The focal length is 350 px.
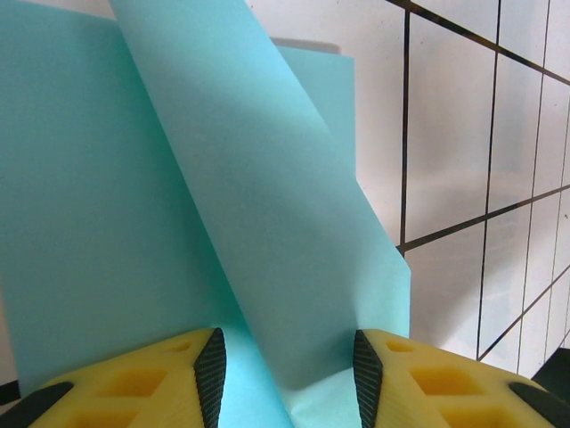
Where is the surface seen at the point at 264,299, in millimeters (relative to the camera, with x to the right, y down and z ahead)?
(-5, 22, 93)

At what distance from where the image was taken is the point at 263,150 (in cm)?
8.8

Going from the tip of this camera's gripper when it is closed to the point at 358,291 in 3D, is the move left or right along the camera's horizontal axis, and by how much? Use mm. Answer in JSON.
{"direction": "right", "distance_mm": 22}

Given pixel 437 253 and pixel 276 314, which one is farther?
pixel 437 253

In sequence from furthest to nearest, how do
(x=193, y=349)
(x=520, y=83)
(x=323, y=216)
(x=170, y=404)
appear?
(x=520, y=83)
(x=323, y=216)
(x=193, y=349)
(x=170, y=404)

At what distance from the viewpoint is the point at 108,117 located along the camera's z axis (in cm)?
7.3

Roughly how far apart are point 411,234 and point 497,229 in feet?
0.377

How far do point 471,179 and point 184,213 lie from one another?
17.4 cm

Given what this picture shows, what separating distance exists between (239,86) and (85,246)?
0.163 ft

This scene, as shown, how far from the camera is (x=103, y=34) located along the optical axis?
70mm

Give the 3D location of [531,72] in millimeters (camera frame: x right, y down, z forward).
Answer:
(177, -102, 249)

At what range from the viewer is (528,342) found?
326mm

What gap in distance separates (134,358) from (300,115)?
0.071 meters

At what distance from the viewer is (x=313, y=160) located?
0.098m

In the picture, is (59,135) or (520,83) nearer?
(59,135)

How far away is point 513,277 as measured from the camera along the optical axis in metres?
0.273

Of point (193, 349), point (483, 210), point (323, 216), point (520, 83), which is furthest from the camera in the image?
point (520, 83)

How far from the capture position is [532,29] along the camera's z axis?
0.791 ft

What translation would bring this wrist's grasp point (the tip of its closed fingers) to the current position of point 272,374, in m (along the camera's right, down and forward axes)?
(-0.004, 0.010, 0.004)

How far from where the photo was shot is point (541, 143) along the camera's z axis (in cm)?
28.6

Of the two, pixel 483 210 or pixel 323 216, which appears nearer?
pixel 323 216

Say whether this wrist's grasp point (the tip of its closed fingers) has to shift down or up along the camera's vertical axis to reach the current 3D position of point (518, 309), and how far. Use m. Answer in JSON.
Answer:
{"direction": "down", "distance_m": 0.045}

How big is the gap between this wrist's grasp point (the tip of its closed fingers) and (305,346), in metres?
0.009

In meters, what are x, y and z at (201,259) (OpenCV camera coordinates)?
(-0.021, 0.011, 0.091)

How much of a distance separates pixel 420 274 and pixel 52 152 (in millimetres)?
157

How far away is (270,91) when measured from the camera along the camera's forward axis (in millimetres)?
90

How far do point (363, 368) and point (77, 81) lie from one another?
0.285 feet
